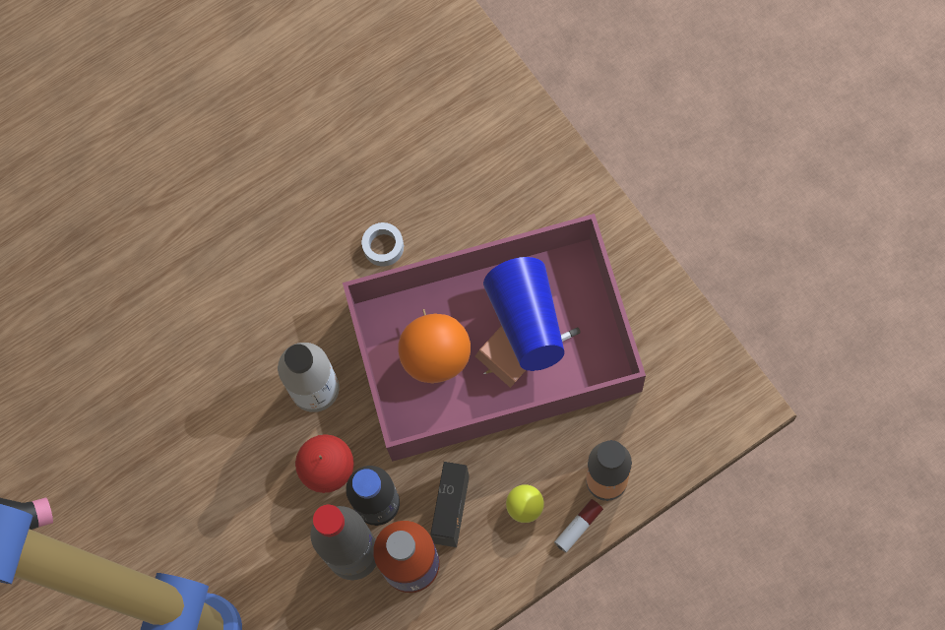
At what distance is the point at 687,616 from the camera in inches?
111.20

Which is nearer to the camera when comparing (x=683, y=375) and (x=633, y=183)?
(x=683, y=375)

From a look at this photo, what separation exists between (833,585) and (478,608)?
1102 millimetres

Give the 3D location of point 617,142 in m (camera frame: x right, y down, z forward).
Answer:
(0.262, -0.312, 3.069)

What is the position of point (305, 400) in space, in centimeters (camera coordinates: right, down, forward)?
(-18.9, 9.6, 192.3)

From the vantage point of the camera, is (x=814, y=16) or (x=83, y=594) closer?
(x=83, y=594)

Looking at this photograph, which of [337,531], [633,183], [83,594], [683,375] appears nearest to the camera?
[83,594]

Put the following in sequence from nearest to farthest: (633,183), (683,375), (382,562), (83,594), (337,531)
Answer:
(83,594)
(337,531)
(382,562)
(683,375)
(633,183)

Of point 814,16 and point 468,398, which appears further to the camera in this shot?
point 814,16

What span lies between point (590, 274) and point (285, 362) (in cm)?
38.9

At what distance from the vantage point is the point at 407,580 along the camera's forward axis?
182.3 cm

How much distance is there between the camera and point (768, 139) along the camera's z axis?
10.035 feet

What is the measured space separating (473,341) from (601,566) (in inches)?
38.18

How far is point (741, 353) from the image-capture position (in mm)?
1978

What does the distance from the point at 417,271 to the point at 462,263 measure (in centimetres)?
5.4

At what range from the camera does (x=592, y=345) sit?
6.516ft

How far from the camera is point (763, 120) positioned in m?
3.07

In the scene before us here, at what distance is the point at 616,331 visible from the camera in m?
1.99

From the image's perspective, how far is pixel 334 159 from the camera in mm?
2069

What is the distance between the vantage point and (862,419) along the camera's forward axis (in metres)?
2.91

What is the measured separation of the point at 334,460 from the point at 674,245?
4.107 feet

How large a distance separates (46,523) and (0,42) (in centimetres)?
63.1

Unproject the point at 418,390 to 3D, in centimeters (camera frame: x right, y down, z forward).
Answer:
(-6.2, 8.8, 197.9)
